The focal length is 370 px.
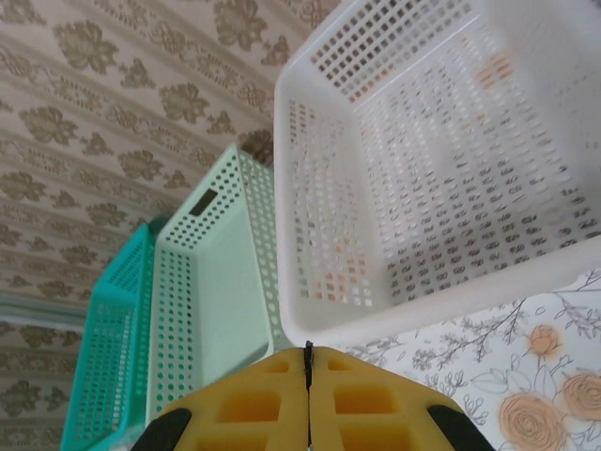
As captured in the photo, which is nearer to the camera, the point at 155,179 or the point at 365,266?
the point at 365,266

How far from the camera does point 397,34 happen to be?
0.406 meters

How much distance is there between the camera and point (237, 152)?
52.4 centimetres

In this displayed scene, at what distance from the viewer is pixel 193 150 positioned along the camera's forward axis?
1.983ft

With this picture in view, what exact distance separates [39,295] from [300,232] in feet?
2.512

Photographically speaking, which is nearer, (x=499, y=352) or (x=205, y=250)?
(x=499, y=352)

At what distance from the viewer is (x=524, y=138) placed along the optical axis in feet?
1.002

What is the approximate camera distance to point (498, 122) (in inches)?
12.92

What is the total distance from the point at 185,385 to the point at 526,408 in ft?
1.411

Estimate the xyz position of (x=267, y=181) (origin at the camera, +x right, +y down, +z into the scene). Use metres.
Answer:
(-0.054, -0.064, 0.545)

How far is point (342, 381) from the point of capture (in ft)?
0.236

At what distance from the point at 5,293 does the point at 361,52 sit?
87.5cm

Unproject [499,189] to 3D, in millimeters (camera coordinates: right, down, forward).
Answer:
(165, -30, 307)

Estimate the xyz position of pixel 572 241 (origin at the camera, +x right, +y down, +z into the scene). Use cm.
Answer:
(19.0, 1.1, 25.6)

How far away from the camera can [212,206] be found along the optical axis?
61.4cm

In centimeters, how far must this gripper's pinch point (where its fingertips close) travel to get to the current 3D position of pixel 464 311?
14.0

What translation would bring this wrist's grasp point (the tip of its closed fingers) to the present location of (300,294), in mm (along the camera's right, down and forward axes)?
(-3, 23, 216)

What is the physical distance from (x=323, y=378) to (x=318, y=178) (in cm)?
33.6

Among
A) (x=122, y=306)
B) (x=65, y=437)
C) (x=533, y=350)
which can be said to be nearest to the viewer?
(x=533, y=350)

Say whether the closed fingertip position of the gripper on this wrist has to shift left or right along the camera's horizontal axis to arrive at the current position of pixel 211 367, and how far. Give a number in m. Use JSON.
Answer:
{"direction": "left", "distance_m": 0.135}

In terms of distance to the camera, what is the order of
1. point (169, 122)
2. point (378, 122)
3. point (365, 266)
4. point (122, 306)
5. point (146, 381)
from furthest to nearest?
point (122, 306) > point (169, 122) > point (146, 381) > point (378, 122) > point (365, 266)

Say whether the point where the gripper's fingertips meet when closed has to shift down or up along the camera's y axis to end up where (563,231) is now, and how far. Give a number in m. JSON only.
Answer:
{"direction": "up", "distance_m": 0.031}

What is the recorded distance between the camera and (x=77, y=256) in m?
0.744

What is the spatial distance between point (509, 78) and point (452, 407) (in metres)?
0.357

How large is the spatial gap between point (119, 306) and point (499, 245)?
753 mm

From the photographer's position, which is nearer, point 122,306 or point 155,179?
point 155,179

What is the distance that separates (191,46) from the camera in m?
0.480
